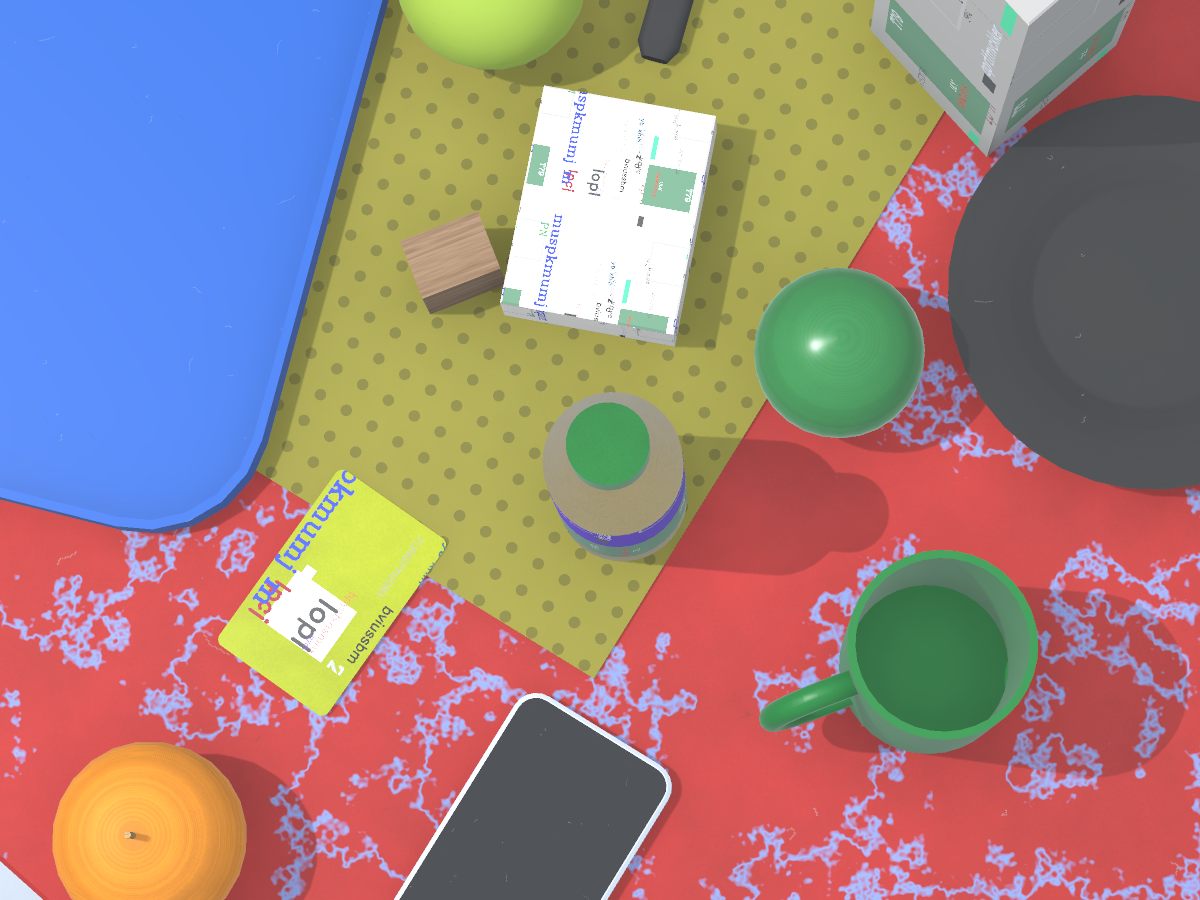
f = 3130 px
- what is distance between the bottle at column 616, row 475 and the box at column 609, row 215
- approx 0.5 feet
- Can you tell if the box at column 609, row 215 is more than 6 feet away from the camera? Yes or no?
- no
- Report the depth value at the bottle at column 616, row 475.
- About 3.7 feet.
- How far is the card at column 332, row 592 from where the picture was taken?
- 4.1 feet.
